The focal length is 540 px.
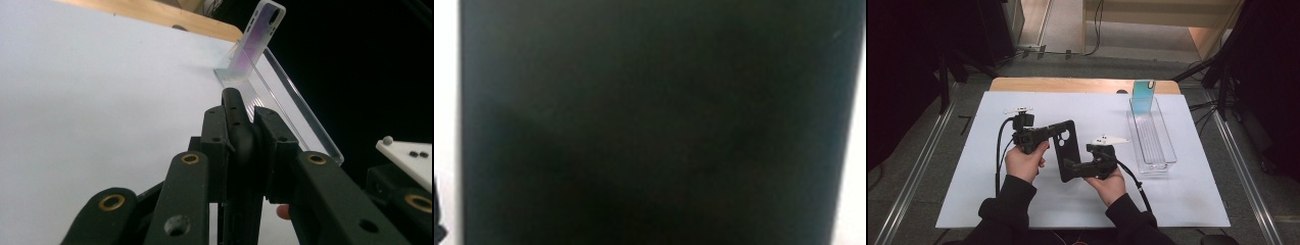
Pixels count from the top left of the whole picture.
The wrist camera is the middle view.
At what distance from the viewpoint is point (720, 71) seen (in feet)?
0.331

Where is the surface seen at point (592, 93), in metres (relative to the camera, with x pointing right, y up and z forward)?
(-0.010, 0.005, 0.099)

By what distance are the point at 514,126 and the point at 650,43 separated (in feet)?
0.096

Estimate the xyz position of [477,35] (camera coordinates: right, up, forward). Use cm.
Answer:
(-3.1, 1.6, 9.8)

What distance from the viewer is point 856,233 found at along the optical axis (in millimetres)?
172

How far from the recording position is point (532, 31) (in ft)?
0.325

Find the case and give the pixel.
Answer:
(660,136)

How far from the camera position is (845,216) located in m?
0.177

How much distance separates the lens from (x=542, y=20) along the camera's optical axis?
9.9cm

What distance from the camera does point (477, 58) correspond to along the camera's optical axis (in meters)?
0.099

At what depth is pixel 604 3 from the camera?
0.098 m

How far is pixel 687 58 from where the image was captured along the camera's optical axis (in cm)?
10.0

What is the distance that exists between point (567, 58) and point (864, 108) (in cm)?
13.9
